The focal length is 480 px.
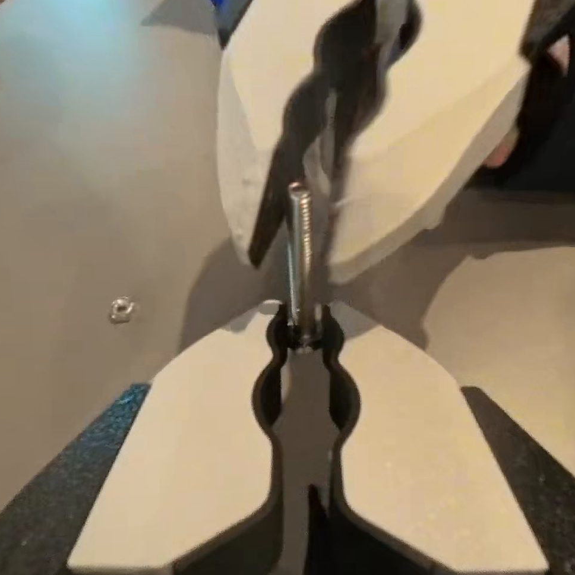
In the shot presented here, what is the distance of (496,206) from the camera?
23.7 cm

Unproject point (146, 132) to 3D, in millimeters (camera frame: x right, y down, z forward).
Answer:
(-81, -86, 294)

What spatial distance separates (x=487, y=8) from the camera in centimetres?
10.9

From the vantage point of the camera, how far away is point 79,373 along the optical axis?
0.192 m

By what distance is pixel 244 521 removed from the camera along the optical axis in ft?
0.216

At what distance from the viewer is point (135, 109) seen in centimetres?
30.9

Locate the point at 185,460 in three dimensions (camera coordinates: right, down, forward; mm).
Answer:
(-17, 29, 77)

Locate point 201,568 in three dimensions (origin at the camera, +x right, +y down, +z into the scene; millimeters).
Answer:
(-12, 39, 61)

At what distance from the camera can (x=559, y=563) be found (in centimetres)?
5.9

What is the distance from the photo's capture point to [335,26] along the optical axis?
12.2 centimetres

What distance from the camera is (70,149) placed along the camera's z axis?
0.288m

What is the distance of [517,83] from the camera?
0.325ft
